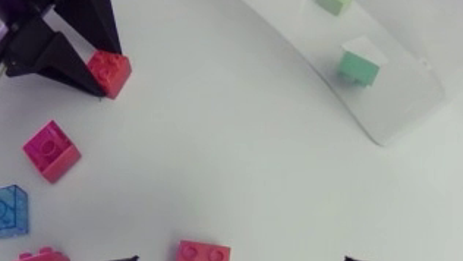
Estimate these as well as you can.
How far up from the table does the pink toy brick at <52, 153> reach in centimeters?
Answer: 2.3 centimetres.
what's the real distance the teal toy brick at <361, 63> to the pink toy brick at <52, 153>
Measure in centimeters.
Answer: 24.9 centimetres.
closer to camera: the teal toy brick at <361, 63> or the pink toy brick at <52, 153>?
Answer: The pink toy brick.
